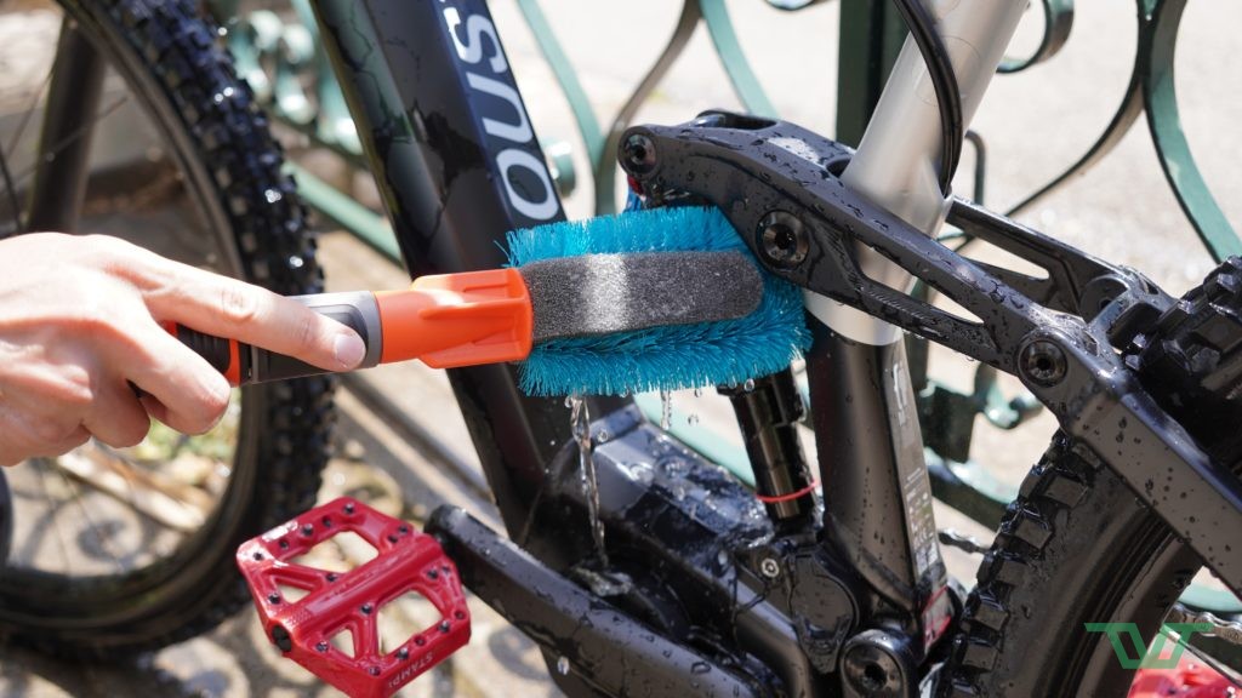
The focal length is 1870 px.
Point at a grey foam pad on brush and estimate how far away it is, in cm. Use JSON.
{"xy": [639, 292], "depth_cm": 74.6}
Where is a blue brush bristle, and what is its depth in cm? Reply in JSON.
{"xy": [660, 344], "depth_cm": 76.5}
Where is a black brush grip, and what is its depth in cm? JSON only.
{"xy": [281, 362], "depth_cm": 70.9}
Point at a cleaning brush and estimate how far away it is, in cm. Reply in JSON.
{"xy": [575, 312], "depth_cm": 74.0}
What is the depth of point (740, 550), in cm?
83.5
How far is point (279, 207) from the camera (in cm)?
101.5
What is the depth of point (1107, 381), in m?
0.667
